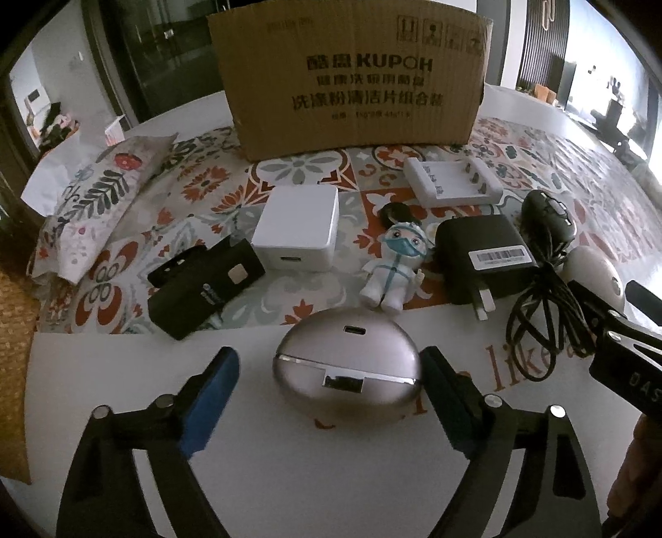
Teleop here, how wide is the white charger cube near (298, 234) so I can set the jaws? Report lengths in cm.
4.6
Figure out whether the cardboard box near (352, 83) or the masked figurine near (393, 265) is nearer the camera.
masked figurine
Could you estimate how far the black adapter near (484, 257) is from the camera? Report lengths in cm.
10.9
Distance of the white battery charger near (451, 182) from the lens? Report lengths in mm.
169
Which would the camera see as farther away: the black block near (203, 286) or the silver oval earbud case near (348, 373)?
black block
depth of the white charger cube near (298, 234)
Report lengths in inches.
5.2
